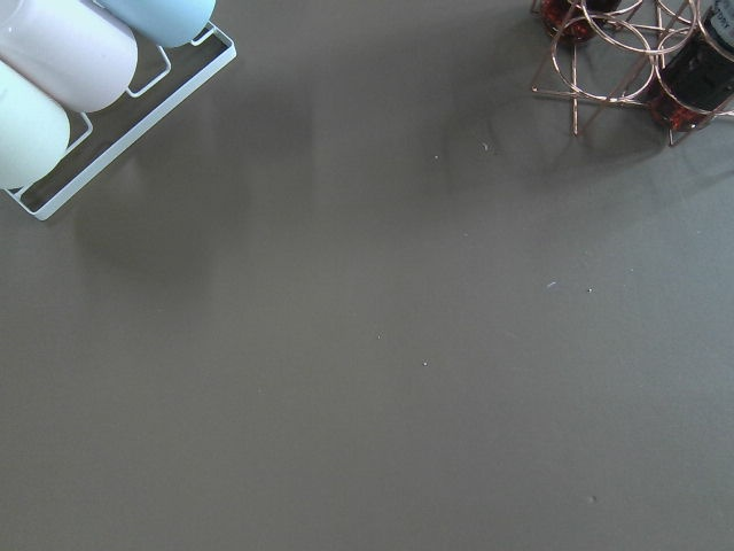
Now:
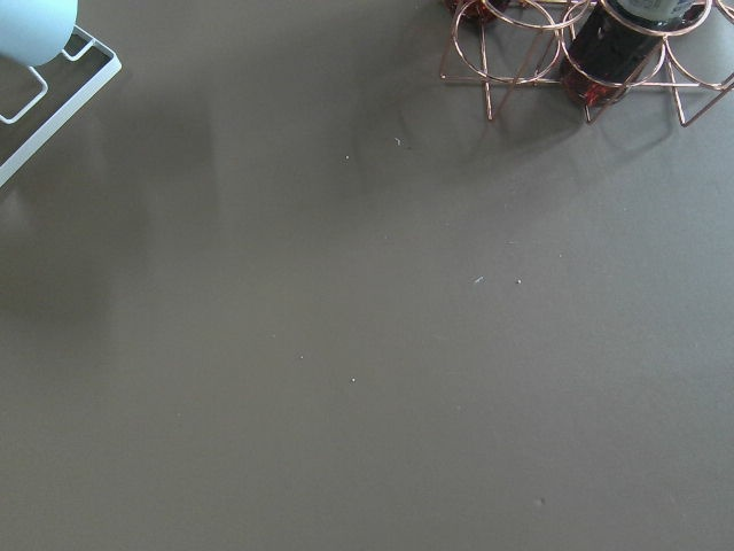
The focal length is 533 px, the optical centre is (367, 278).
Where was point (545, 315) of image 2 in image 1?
[612, 324]
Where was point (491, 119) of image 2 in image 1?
[576, 134]
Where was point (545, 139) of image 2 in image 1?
[626, 158]
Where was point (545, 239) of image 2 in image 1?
[618, 252]
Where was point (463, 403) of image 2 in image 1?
[526, 398]
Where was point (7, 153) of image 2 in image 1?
[129, 123]
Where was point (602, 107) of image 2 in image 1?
[687, 132]
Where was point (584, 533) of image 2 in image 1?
[631, 534]
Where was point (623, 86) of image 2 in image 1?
[711, 114]
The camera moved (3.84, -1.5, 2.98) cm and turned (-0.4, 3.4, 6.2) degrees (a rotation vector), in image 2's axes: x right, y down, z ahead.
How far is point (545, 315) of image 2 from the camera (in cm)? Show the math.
Match in image 1: (612, 324)
Lens distortion: small
Without the rotation = (612, 324) rotated by (0.4, -3.4, -6.2) degrees = (578, 295)
Disparity in x = 578 - 545 = 33 px
Pixels from centre = 578 - 367 = 211 px
Depth = (focal length * move right - pixels from centre * move ahead) / disparity = (533 * 3.84 - 211 * 2.98) / 33 = (2046.72 - 628.78) / 33 = 1417.94 / 33 = 43.0 cm
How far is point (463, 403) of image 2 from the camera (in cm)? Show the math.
Match in image 1: (526, 398)
Lens distortion: small
Without the rotation = (526, 398) rotated by (0.4, -3.4, -6.2) degrees = (504, 376)
Disparity in x = 504 - 463 = 41 px
Pixels from centre = 504 - 367 = 137 px
Depth = (focal length * move right - pixels from centre * move ahead) / disparity = (533 * 3.84 - 137 * 2.98) / 41 = (2046.72 - 408.26) / 41 = 1638.46 / 41 = 40.0 cm
